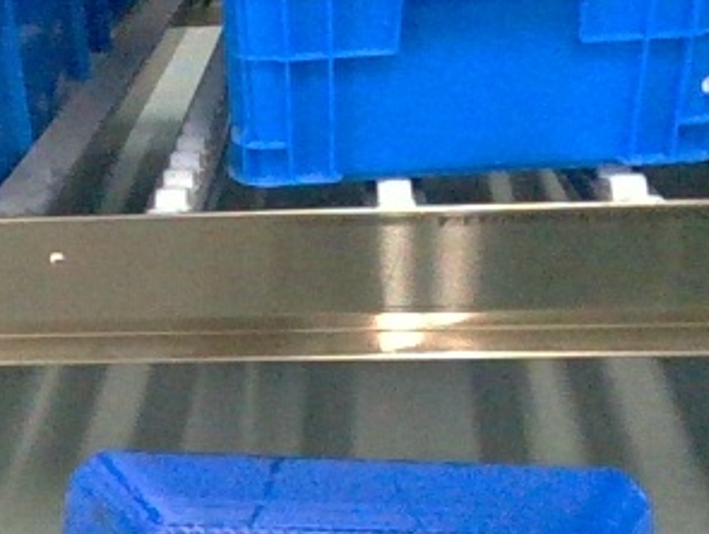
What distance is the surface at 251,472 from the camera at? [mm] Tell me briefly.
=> Somewhere near 70 millimetres.
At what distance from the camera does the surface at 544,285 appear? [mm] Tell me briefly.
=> 577 millimetres or so.
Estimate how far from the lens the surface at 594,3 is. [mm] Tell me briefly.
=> 598 millimetres or so.
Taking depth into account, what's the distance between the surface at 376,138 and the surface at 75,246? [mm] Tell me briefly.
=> ~200 millimetres
